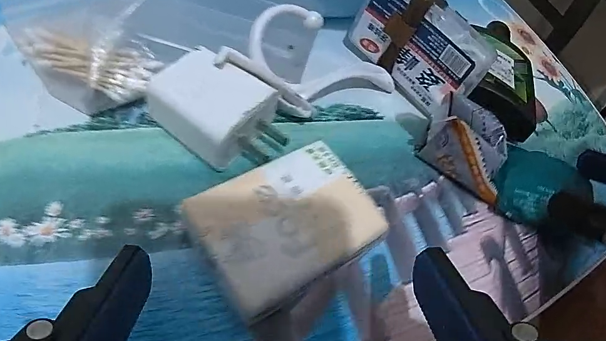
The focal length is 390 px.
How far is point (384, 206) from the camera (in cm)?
16.9
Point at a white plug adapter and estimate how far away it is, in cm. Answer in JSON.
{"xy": [213, 107], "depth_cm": 15.1}
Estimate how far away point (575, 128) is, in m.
0.250
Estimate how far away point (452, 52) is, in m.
0.180
